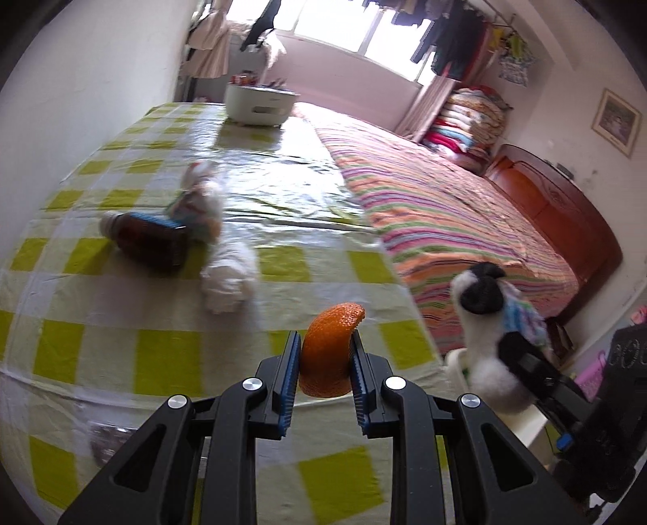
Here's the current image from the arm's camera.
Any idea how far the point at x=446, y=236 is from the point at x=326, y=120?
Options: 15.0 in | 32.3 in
32.3 in
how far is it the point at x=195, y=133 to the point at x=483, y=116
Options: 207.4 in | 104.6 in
104.6 in
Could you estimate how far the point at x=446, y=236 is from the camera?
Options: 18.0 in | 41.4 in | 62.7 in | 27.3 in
18.0 in
